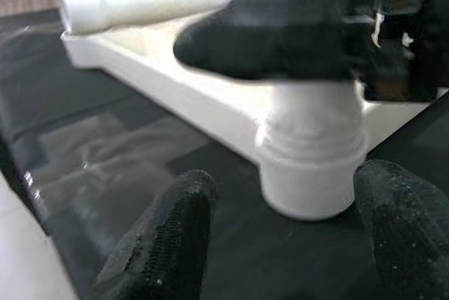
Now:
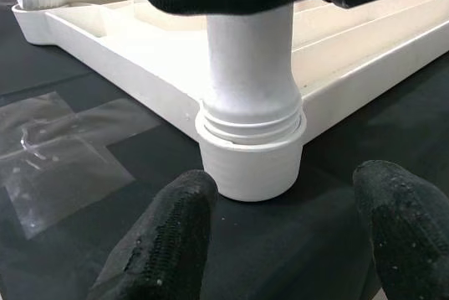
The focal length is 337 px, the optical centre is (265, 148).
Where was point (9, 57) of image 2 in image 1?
[62, 80]
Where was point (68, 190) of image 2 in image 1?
[132, 209]
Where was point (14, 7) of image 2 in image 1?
[63, 34]
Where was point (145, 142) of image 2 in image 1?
[199, 160]
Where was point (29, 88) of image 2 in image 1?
[84, 110]
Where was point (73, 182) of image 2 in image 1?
[137, 200]
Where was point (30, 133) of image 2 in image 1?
[91, 153]
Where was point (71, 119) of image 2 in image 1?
[126, 138]
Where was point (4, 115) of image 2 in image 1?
[65, 136]
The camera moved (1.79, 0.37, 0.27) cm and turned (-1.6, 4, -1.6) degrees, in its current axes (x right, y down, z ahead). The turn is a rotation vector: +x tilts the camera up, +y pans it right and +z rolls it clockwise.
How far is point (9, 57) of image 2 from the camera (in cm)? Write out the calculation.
Match in image 1: (62, 80)
Lens distortion: too large to triangulate
Depth ~ 31.5 cm
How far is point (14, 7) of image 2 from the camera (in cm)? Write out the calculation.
Match in image 1: (63, 34)
Lens distortion: too large to triangulate
Depth ~ 33.6 cm
